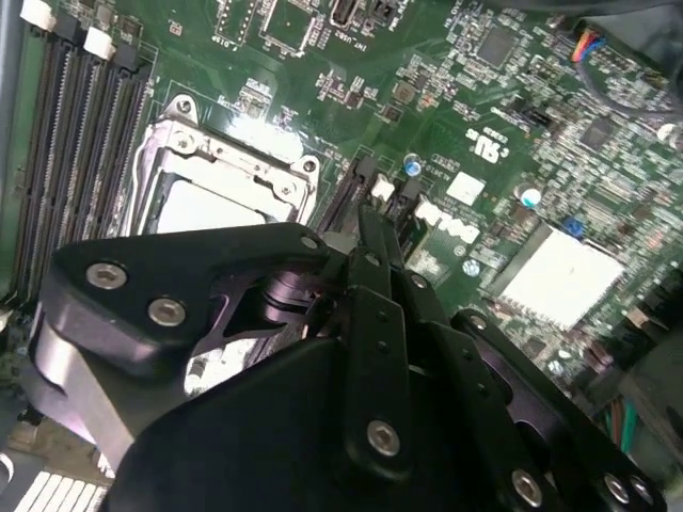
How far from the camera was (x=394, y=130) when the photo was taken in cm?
17.6

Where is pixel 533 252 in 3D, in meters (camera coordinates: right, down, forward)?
(0.090, 0.000, 0.196)

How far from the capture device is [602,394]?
0.224 meters

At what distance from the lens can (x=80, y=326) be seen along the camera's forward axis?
67 millimetres

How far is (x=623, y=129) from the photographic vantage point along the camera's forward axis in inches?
6.92

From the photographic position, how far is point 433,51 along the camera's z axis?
0.529 feet

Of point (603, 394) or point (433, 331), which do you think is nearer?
point (433, 331)

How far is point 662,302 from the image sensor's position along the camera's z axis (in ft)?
0.687

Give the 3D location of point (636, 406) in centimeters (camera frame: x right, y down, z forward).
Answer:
(14.1, 7.4, 19.9)

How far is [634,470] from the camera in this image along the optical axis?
0.088m

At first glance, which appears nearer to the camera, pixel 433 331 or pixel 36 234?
pixel 433 331

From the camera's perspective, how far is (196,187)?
0.181m

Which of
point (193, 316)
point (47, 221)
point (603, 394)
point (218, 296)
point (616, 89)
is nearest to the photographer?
point (193, 316)

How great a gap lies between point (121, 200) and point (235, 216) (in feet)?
0.175

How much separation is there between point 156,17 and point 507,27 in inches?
5.16

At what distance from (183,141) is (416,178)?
0.326ft

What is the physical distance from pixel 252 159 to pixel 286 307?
0.284ft

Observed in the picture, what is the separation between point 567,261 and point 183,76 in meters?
0.186

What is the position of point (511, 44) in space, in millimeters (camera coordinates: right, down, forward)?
(66, -80, 160)

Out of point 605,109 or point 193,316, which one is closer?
point 193,316

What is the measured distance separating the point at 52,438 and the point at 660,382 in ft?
1.053

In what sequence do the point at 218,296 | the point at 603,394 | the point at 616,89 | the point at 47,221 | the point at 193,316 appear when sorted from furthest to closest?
the point at 603,394 → the point at 47,221 → the point at 616,89 → the point at 218,296 → the point at 193,316

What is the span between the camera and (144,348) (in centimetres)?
6.6
